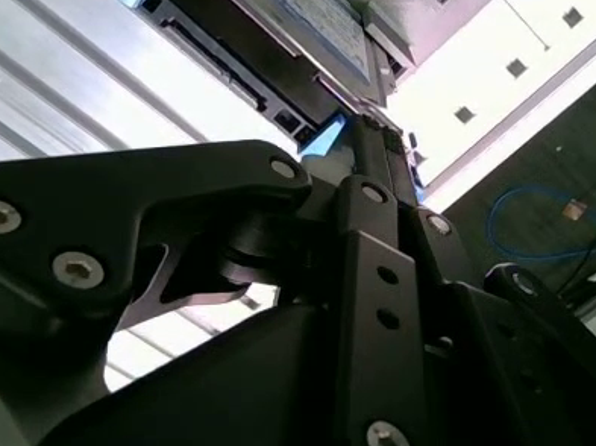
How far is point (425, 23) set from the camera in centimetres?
31.6

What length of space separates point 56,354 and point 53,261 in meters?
0.011

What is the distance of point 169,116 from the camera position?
362mm

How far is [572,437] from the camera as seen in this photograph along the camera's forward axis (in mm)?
75

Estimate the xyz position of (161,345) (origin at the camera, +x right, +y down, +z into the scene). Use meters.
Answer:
(-0.103, 0.092, 0.463)

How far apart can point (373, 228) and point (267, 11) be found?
0.103 meters

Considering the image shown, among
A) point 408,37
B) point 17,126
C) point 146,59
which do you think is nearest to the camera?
point 408,37

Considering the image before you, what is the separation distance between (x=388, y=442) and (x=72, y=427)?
0.034m

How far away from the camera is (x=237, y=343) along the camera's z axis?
0.267ft

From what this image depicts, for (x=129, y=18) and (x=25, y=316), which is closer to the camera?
(x=25, y=316)

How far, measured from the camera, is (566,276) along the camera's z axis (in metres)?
1.401

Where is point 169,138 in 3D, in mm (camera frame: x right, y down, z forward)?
(-79, -52, 371)

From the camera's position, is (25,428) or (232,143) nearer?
(25,428)

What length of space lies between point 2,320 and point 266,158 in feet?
0.191

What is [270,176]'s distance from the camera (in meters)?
0.113

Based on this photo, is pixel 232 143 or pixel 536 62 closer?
pixel 232 143

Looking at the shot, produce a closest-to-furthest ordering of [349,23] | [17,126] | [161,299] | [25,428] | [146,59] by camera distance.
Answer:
[25,428] → [161,299] → [349,23] → [146,59] → [17,126]

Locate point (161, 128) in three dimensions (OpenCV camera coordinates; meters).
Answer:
(-0.083, -0.058, 0.366)

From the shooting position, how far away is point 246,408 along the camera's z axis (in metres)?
0.072

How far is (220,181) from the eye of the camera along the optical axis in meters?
0.105

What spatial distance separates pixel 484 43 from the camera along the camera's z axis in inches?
12.95

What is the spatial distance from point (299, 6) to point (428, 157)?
0.173 m

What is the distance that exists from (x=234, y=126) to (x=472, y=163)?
14.9 centimetres
